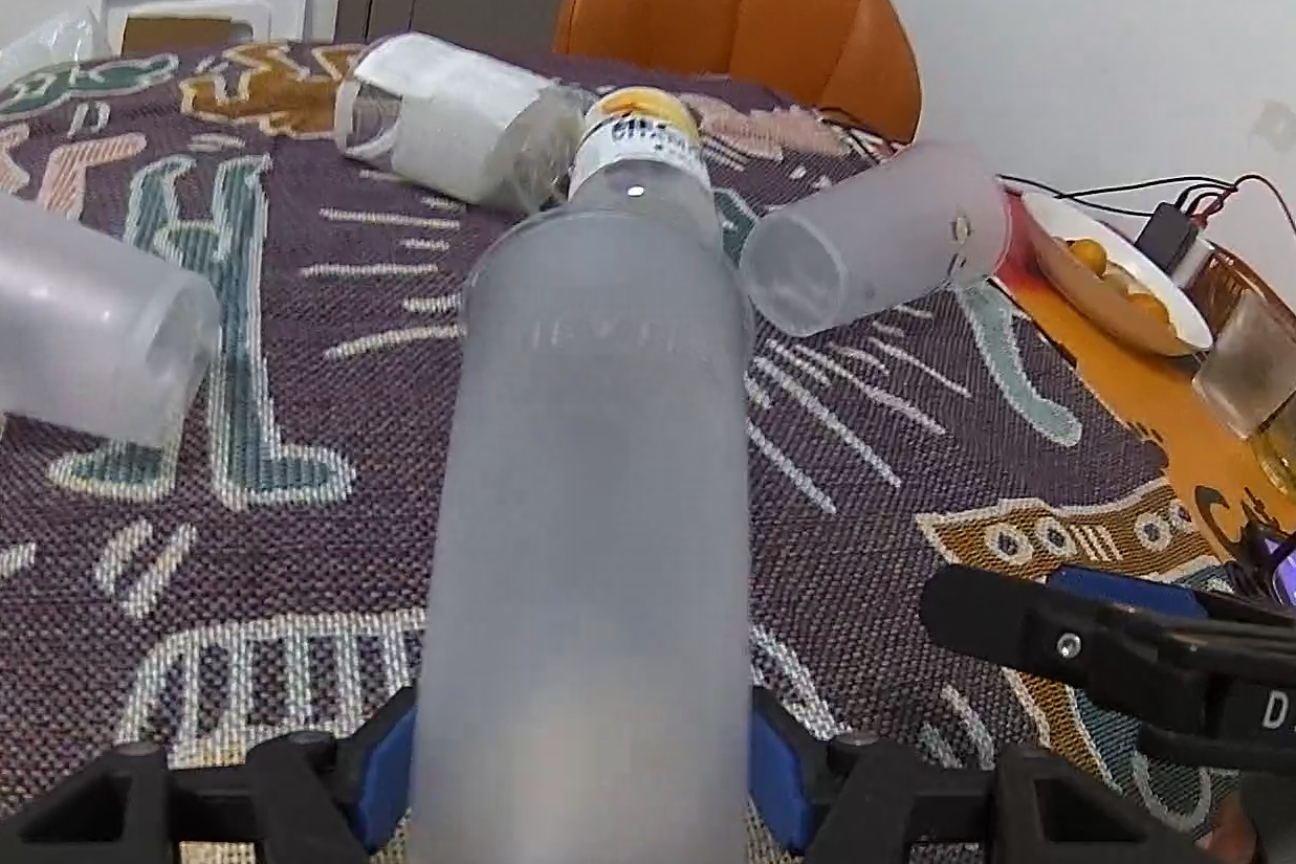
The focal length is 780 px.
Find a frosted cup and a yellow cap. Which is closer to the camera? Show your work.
Frosted cup: at (597, 488), depth ≈ 12.7 cm
Yellow cap: at (639, 153), depth ≈ 27.5 cm
Depths: 12.7 < 27.5
Answer: frosted cup
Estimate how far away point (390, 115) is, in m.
0.308
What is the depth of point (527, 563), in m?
0.121
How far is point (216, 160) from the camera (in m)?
0.322
